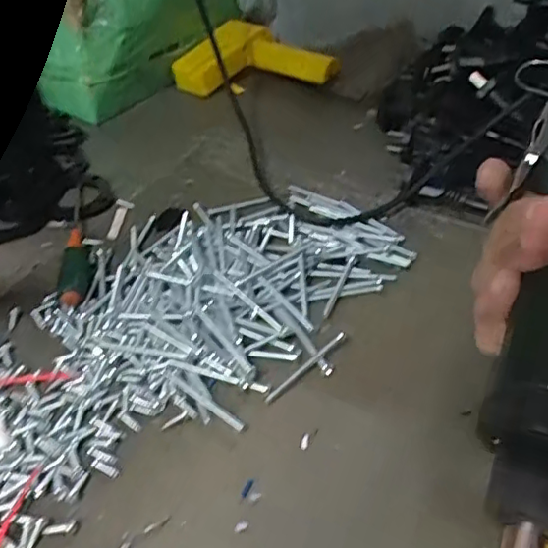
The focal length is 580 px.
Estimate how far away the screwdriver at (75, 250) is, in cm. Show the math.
Edge pixels: (83, 186), (61, 304)
Physical span across the view: about 8.2 cm
Span in pixels = sqrt((83 - 61)^2 + (304 - 186)^2) = 120 px
Depth = focal length * physical span / span in pixels = 580 * 8.2 / 120 = 39.6 cm
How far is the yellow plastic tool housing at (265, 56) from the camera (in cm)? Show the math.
Edge pixels: (173, 77), (337, 59)
Physical span across the view: about 16.6 cm
Span in pixels = sqrt((337 - 173)^2 + (77 - 59)^2) = 165 px
Depth = focal length * physical span / span in pixels = 580 * 16.6 / 165 = 58.4 cm
